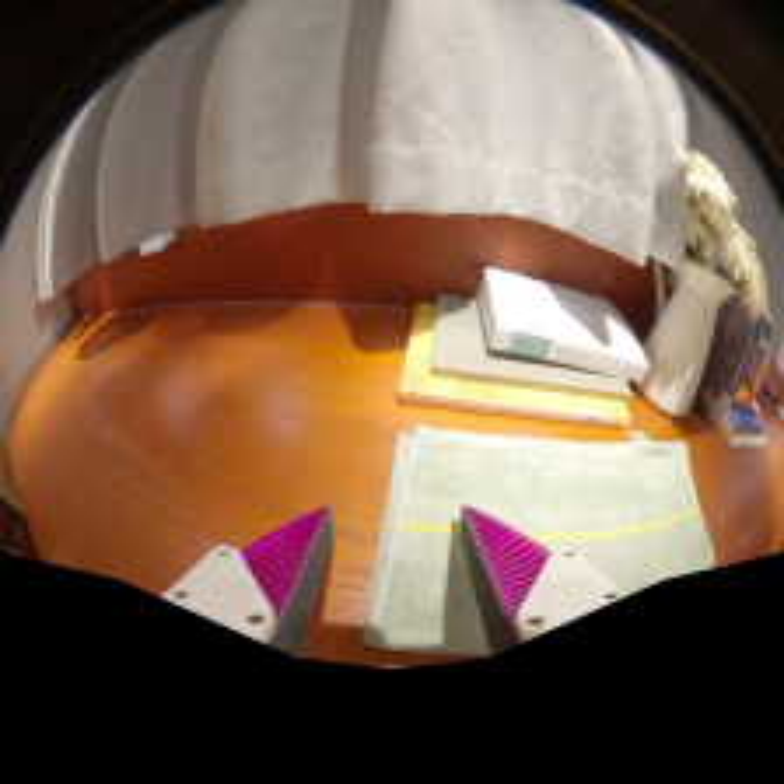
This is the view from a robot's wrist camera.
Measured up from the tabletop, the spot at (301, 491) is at 0.0 inches.
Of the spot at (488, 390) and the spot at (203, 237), the spot at (488, 390) is lower.
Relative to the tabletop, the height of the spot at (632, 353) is 2.4 inches.
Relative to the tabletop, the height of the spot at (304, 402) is 0.0 inches.
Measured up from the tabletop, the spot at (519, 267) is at 3.6 inches.
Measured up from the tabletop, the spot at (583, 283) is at 3.5 inches.
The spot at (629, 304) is 3.0 inches above the tabletop.
